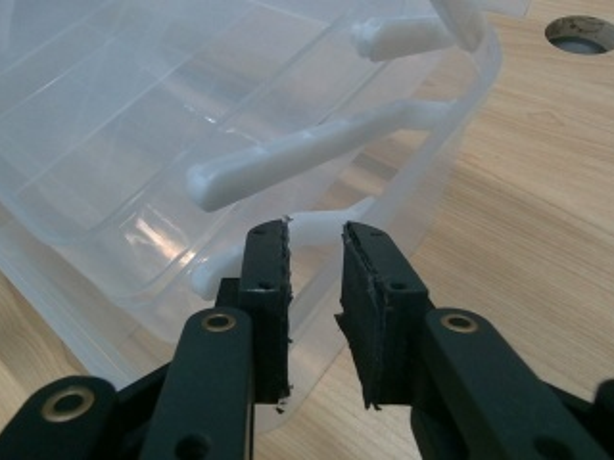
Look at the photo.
Q: Estimate the true distance between the spot at pixel 561,186 and the spot at pixel 574,278. (Unit: m) No need to be exact.
A: 0.06
Q: What's the camera depth reading for the spot at pixel 542,79, in m? No need to be exact.
A: 0.30
Q: Depth reading at the spot at pixel 240,332, in m? No need to be exact.
A: 0.06
Q: Can you tell how far the spot at pixel 561,186 is from the camera, in m? No need to be exact.
A: 0.25
